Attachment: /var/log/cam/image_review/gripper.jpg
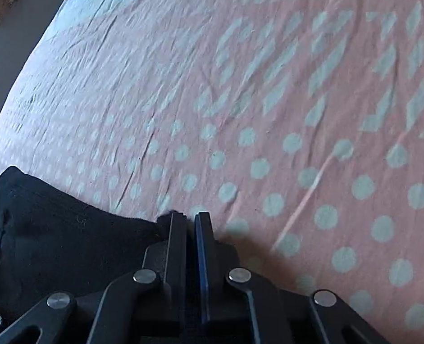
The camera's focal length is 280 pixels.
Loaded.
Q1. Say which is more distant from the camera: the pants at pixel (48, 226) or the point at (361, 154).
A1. Checking the pants at pixel (48, 226) against the point at (361, 154), the farther from the camera turns out to be the pants at pixel (48, 226).

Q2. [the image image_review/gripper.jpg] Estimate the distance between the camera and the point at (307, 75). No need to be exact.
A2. Measured from the camera, the point at (307, 75) is 12 centimetres away.

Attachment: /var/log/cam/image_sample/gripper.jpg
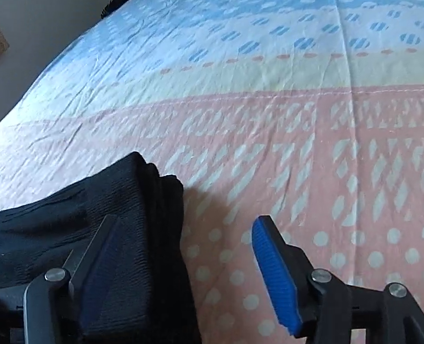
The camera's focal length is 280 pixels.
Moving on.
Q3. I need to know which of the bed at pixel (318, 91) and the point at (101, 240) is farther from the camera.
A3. From the camera's viewpoint, the farther of the bed at pixel (318, 91) and the point at (101, 240) is the bed at pixel (318, 91).

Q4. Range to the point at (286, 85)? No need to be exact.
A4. The image puts the point at (286, 85) at a depth of 26 centimetres.

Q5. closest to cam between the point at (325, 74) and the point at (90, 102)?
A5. Between the point at (325, 74) and the point at (90, 102), the one that comes first in depth is the point at (325, 74).

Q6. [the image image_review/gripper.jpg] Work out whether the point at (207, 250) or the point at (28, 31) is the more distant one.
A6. Comparing the point at (28, 31) and the point at (207, 250), the more distant object is the point at (28, 31).

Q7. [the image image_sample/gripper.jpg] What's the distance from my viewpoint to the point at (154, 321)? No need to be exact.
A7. By my estimate, the point at (154, 321) is 13 centimetres from the camera.

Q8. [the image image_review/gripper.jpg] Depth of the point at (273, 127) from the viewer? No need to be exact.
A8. The camera is separated from the point at (273, 127) by 13 centimetres.

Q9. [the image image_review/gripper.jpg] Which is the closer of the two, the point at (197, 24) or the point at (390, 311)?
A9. Of the point at (197, 24) and the point at (390, 311), the shallower in depth is the point at (390, 311).

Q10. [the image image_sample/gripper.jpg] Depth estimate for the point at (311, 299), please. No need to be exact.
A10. The depth of the point at (311, 299) is 7 centimetres.

